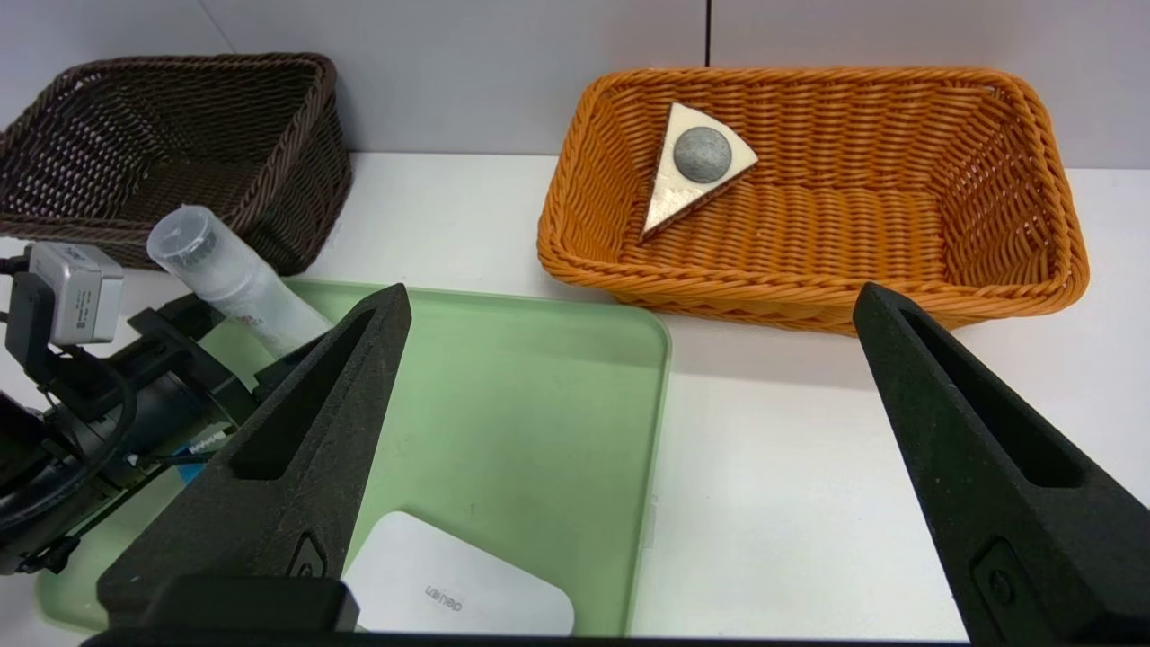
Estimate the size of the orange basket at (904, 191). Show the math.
Physical span ≈ 29.6 cm
Edges: (546, 202), (1070, 200)
Apparent span = √((1070 - 546)² + (202 - 200)²) = 524 px
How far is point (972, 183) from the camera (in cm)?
39.1
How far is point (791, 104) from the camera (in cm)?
41.8
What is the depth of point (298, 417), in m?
0.086
